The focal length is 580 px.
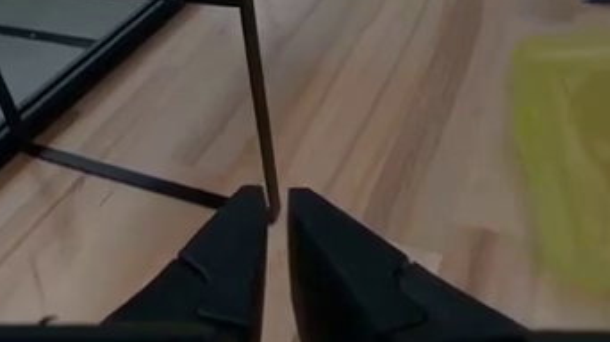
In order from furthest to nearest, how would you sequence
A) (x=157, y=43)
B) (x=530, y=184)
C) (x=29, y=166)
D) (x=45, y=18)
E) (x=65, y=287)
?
(x=45, y=18) > (x=157, y=43) > (x=29, y=166) > (x=530, y=184) > (x=65, y=287)

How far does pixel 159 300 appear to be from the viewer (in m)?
0.064

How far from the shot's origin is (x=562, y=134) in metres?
0.386

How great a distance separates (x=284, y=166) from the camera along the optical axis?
38.4 centimetres

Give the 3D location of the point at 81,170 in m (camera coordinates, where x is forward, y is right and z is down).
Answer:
(0.390, -0.157, 0.000)

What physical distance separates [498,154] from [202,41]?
0.271 meters

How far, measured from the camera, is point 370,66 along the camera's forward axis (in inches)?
18.19

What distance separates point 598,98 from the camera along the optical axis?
1.339 feet

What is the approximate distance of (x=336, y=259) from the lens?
7.8cm

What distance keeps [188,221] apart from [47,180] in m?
0.115

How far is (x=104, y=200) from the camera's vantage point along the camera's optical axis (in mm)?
367

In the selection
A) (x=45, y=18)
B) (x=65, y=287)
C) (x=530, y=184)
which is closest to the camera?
(x=65, y=287)

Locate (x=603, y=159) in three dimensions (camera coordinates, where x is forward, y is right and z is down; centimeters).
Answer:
(36.7, 17.6, -0.8)

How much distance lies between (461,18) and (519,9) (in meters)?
0.050

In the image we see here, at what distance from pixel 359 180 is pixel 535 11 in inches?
9.99

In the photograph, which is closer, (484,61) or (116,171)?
(116,171)

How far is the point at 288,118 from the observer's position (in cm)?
42.0

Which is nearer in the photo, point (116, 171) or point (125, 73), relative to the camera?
point (116, 171)

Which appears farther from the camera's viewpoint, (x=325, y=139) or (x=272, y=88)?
(x=272, y=88)

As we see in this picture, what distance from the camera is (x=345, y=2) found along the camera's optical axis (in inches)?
21.48

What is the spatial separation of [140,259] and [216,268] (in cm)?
27.5

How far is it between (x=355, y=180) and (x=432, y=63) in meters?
0.143

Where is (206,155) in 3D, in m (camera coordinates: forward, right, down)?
(0.394, -0.069, -0.010)
